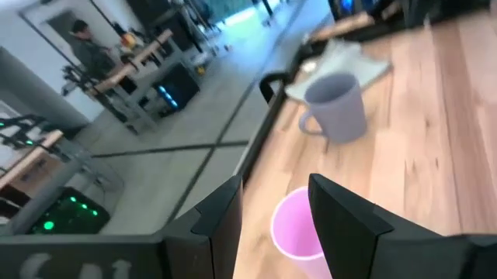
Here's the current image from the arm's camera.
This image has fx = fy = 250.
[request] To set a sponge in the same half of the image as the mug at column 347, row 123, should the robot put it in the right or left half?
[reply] right
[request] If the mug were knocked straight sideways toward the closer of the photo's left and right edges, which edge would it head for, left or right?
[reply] right
